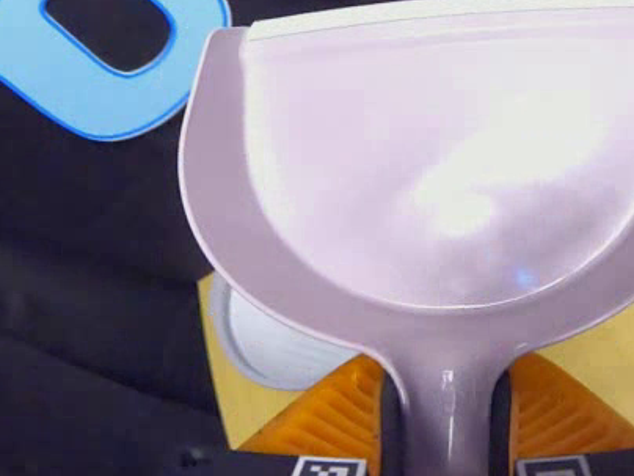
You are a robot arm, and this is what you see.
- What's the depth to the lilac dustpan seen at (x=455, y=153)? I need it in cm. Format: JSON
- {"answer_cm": 15.4}
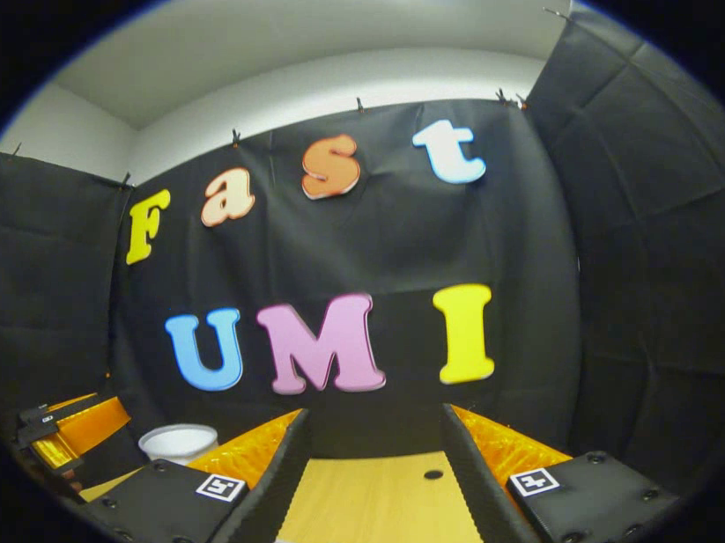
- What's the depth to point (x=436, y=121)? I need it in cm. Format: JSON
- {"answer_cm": 81.8}
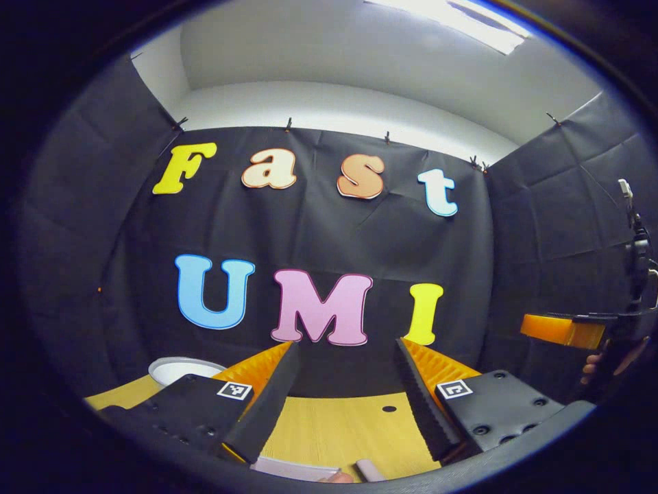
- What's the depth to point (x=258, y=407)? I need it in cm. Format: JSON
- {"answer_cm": 5.7}
